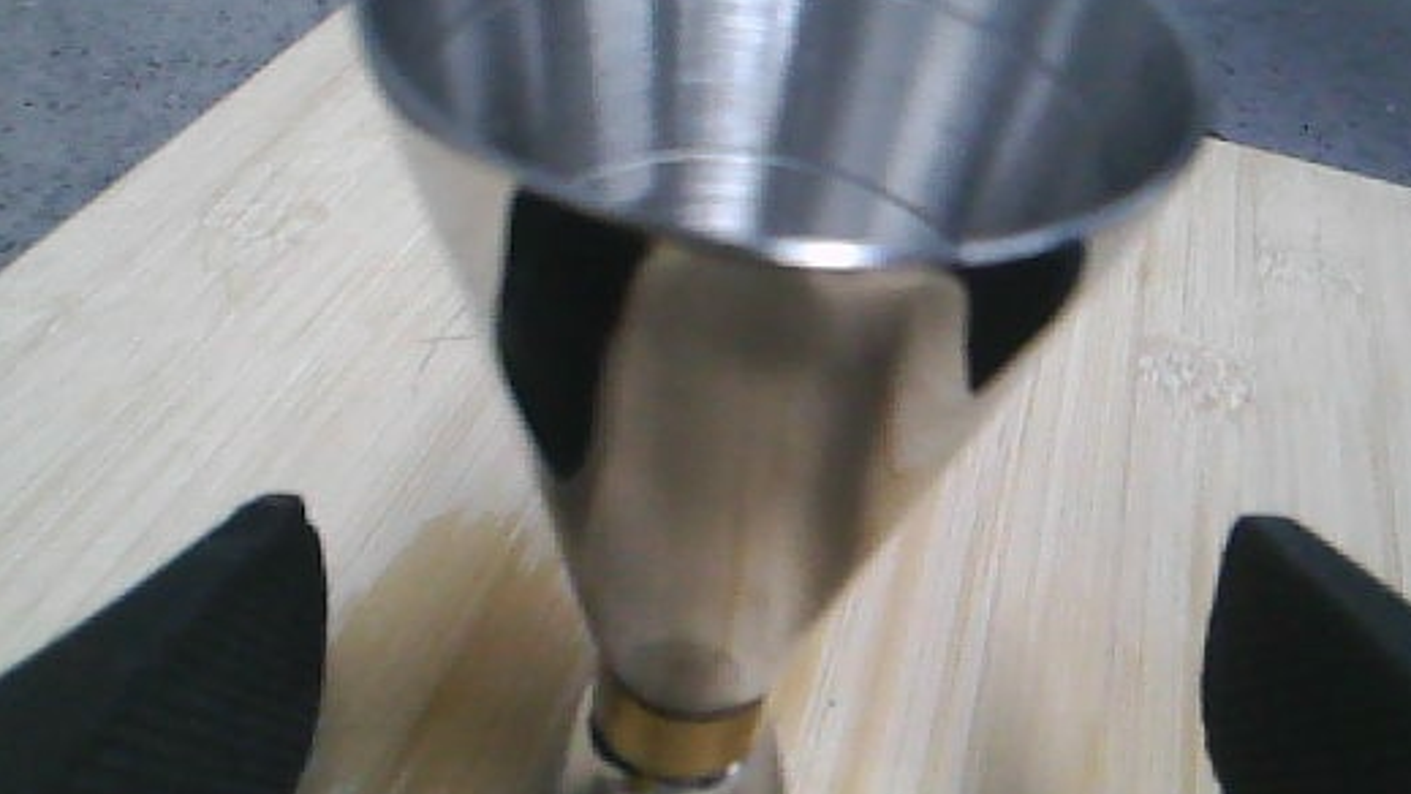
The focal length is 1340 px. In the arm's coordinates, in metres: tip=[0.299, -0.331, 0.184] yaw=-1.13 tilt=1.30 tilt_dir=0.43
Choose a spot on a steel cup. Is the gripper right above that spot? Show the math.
Steel cup: at (754, 246)
Spot straight below the gripper: (754, 722)
Gap right in the picture ≈ -0.007 m
Gap up in the picture ≈ -0.029 m, ignoring height (the point only appears above the landing spot because of the viewpoint)
Picture right, in the arm's axes = (cos(yaw), sin(yaw)) = (cos(-1.13), sin(-1.13)) = (0.427, -0.904)
Picture up, in the arm's axes = (-sin(yaw), cos(yaw)) = (0.904, 0.427)
Move = gap right × picture right + gap up × picture up = -0.007 × (0.427, -0.904) + (-0.029) × (0.904, 0.427) = (-0.029, -0.006) m
Target = tip + move = (0.299, -0.331) + (-0.029, -0.006) = (0.270, -0.337) m
Length of the move = √((-0.029)² + (-0.006)²) = 0.030 m
Lined up (within 0.02 m)? 0.030 ≥ 0.02, so no
